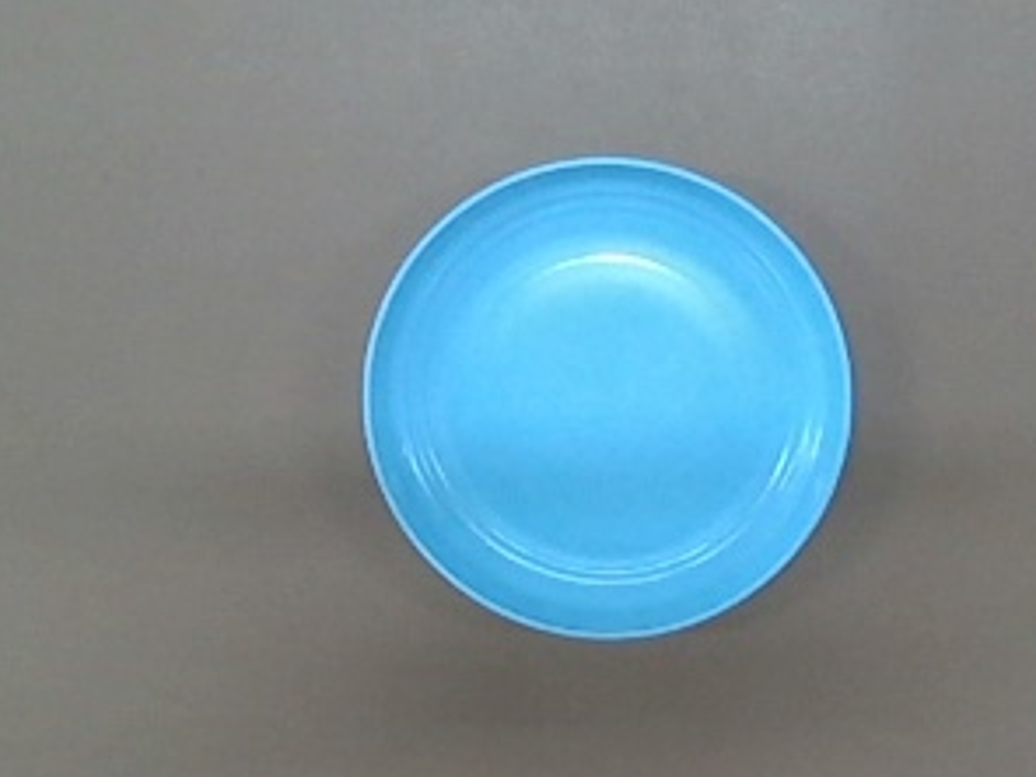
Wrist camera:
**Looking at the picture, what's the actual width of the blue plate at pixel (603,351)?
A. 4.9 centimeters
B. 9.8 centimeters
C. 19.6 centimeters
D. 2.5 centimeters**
C. 19.6 centimeters

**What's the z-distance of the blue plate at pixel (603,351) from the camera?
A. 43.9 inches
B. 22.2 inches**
B. 22.2 inches

